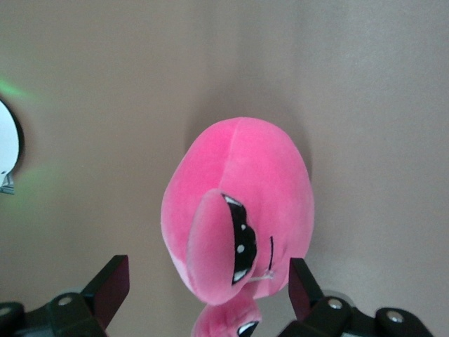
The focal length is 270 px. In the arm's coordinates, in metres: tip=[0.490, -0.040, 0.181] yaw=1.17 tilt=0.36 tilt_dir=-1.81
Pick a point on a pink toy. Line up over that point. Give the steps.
Pink toy: at (237, 215)
Going straight down, the gripper lands at: (209, 274)
Gap right in the image ≈ 0.019 m
Gap up in the image ≈ 0.040 m
Image right, in the arm's axes = (cos(yaw), sin(yaw)) = (cos(1.17), sin(1.17)) = (0.390, 0.921)
Image up, in the arm's axes = (-sin(yaw), cos(yaw)) = (-0.921, 0.390)
Move = gap right * image right + gap up * image up = 0.019 * (0.390, 0.921) + 0.040 * (-0.921, 0.390) = (-0.029, 0.033) m
New position = tip + move = (0.490, -0.040) + (-0.029, 0.033) = (0.461, -0.007) m
Length of the move = sqrt((-0.029)^2 + 0.033^2) = 0.044 m
Lined up before the move (within 0.02 m)? 0.044 >= 0.02, so no
